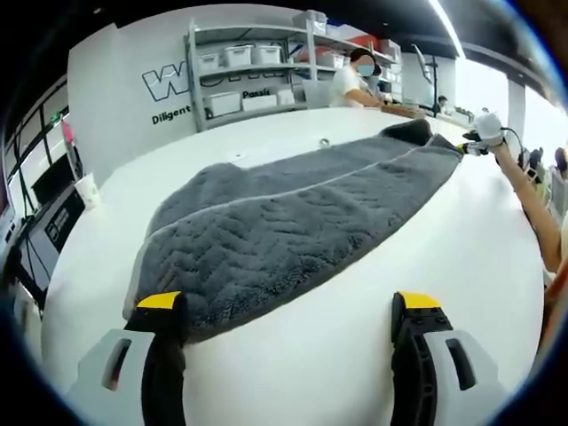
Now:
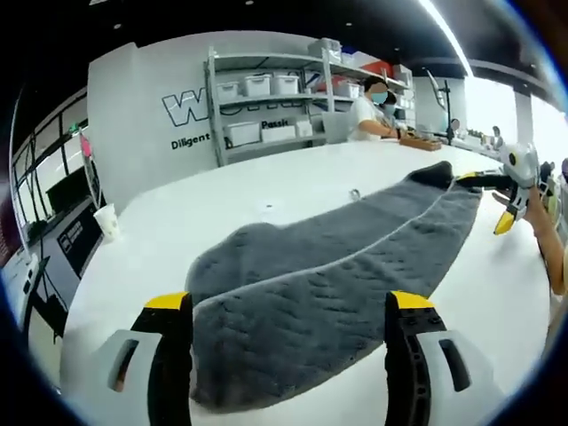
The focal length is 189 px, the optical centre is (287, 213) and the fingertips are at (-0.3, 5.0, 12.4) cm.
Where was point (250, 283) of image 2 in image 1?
[202, 209]
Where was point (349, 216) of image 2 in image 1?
[315, 159]
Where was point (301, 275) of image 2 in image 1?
[253, 200]
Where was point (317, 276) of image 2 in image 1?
[270, 202]
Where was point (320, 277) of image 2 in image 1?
[274, 203]
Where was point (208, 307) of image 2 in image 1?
[160, 235]
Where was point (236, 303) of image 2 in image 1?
[186, 227]
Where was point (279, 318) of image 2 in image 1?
[225, 237]
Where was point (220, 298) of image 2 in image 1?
[173, 225]
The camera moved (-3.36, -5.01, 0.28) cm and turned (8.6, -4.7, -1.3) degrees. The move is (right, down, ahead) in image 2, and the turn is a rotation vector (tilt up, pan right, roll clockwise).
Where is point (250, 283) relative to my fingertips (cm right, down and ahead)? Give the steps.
Same point in image 1: (202, 209)
Lens distortion: too large to triangulate
Depth ≈ 19.2 cm
Right of the camera ≈ -4.0 cm
Down from the camera ≈ 7.6 cm
From the fingertips = (right, down, depth) - fingertips = (-4.0, 7.6, 19.2) - (-0.3, 5.0, 12.4) = (-3.7, 2.6, 6.8) cm
Would the fingertips close on that exact spot? no
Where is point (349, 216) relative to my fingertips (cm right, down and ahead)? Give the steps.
Same point in image 1: (315, 159)
Lens distortion: too large to triangulate
Depth ≈ 31.7 cm
Right of the camera ≈ 10.8 cm
Down from the camera ≈ 0.6 cm
From the fingertips = (right, down, depth) - fingertips = (10.8, 0.6, 31.7) - (-0.3, 5.0, 12.4) = (11.1, -4.4, 19.3) cm
Would the fingertips close on that exact spot? no
